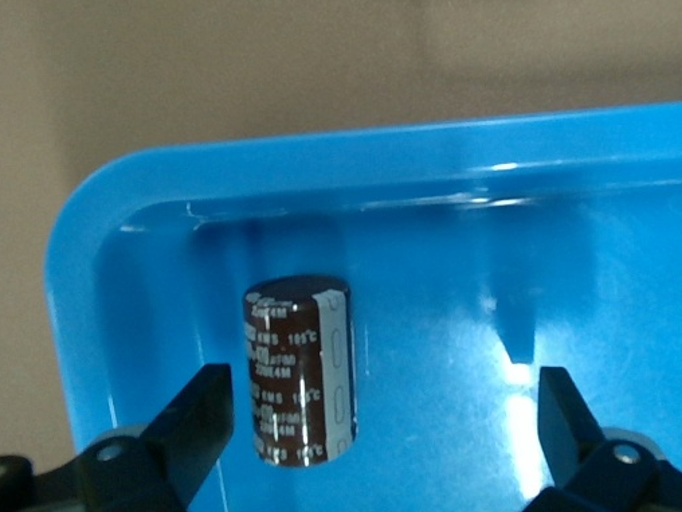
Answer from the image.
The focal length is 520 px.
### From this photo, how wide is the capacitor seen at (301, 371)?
2.7 cm

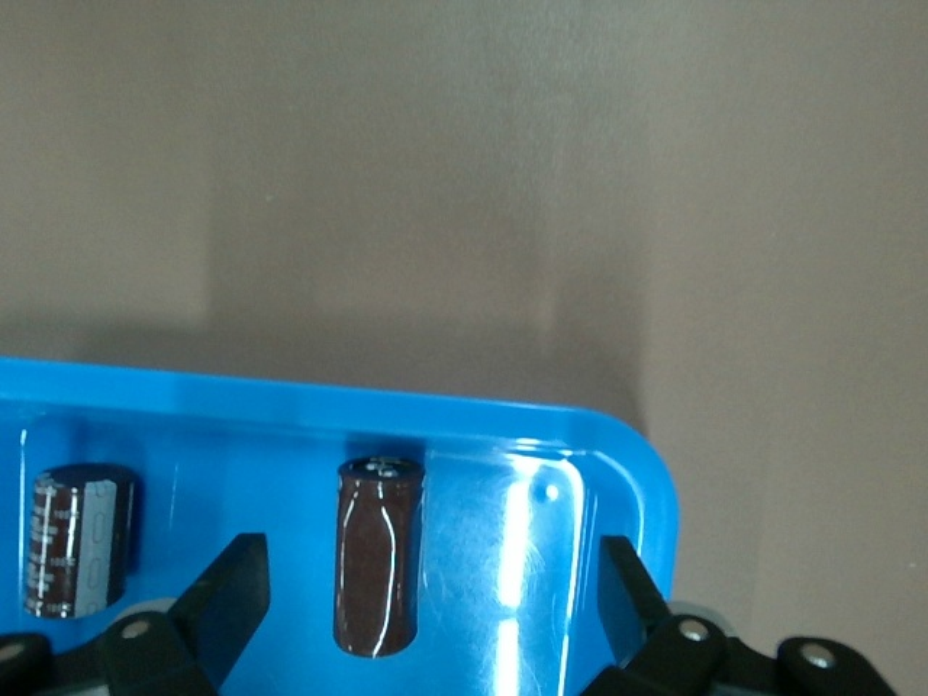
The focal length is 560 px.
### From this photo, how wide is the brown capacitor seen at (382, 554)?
2.7 cm

